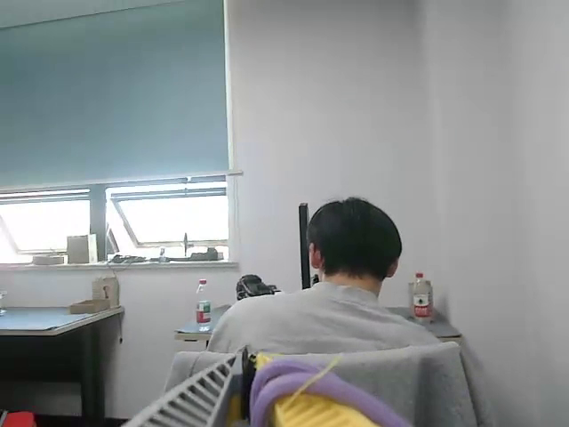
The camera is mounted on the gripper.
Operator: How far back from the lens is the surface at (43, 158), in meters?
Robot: Approx. 2.610 meters
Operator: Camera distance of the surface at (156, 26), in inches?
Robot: Approx. 97.1 inches
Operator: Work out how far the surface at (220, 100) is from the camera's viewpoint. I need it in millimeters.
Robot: Approx. 2347 millimeters
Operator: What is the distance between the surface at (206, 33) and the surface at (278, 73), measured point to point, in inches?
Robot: Approx. 21.2 inches
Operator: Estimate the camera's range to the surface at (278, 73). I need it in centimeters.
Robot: Approx. 220.5 centimeters
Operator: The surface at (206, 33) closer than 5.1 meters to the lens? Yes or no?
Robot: Yes
